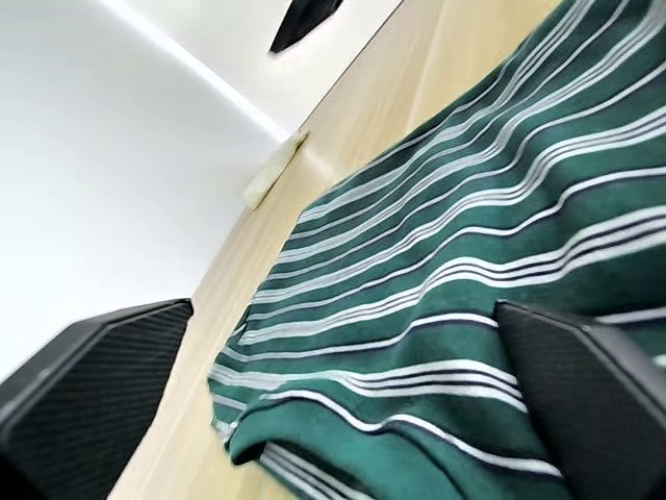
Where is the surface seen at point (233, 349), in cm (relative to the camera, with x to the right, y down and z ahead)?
(-8.9, 6.8, 27.2)

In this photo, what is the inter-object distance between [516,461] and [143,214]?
0.756 m

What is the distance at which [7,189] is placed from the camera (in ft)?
1.709

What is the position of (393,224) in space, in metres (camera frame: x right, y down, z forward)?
(0.032, -0.026, 0.176)

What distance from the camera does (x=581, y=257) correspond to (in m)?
0.086

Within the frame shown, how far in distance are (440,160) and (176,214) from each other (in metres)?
0.681

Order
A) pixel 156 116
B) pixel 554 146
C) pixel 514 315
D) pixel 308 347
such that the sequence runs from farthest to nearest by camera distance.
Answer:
pixel 156 116 → pixel 308 347 → pixel 554 146 → pixel 514 315

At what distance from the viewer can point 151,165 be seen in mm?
697

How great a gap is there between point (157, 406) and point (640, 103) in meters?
0.165

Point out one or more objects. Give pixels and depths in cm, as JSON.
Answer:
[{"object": "striped cloth", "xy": [447, 281], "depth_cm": 11.4}]

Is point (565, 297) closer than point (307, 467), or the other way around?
point (565, 297)

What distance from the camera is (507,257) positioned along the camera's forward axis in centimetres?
10.6

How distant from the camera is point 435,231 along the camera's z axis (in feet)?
0.457

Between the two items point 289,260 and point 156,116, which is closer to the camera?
point 289,260

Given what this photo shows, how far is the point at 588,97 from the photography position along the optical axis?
0.113 metres

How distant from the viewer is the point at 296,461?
4.79 inches

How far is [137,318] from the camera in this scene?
0.232 ft

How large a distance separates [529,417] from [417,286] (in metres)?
0.063
